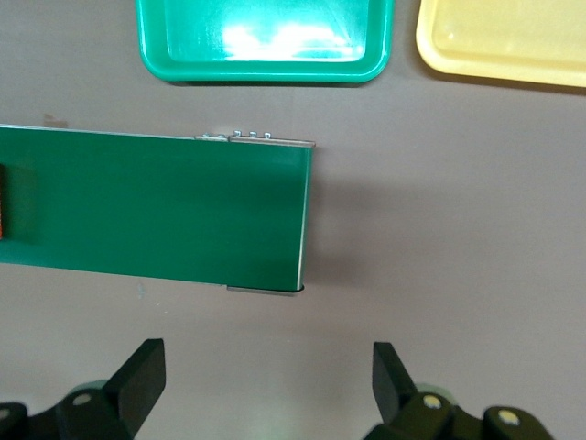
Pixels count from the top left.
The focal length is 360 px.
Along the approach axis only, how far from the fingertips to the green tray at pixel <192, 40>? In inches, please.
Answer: 9.5 inches
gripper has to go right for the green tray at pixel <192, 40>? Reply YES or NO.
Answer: NO
